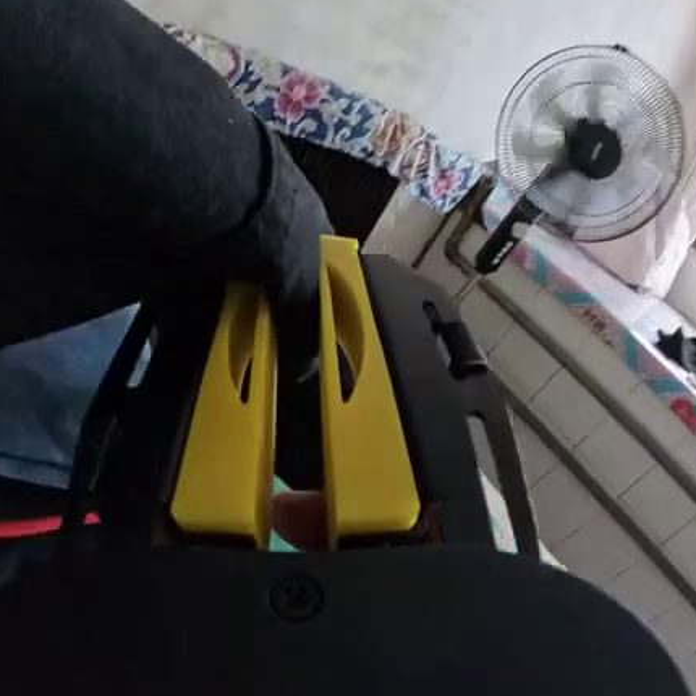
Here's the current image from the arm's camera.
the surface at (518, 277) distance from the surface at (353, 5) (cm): 94.7
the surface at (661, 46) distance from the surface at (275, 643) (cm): 258.5
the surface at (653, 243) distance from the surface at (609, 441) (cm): 104.2
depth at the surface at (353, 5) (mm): 748
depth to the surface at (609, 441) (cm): 124.4
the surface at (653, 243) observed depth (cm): 174.1
